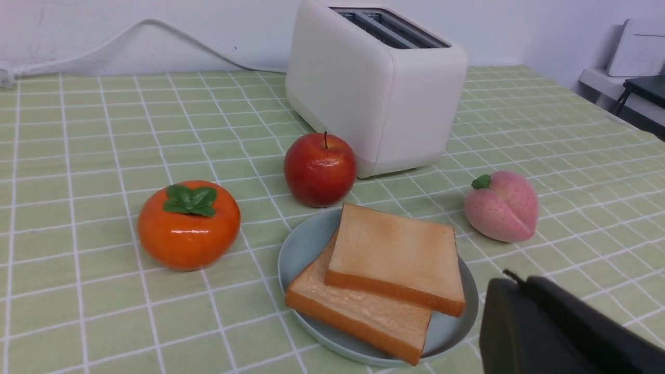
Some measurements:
Comparing pixel [263, 171] and pixel [376, 335], the smaller distance from the camera belongs to pixel [376, 335].
Pixel [427, 22] sits 92.7 centimeters from the camera.
Pixel [518, 226] and pixel [378, 277] sit about 19.7 centimeters from each other.
Measured from the camera, pixel [534, 131] is 81.7 centimeters away.
Pixel [518, 226] appears at a camera distance of 49.3 centimeters.
In camera coordinates, pixel [378, 277] has a depth of 37.8 centimeters.
In camera coordinates, pixel [415, 282] has a depth of 38.4 centimeters.
The distance from pixel [263, 171] to pixel [415, 282] is 24.4 centimeters.
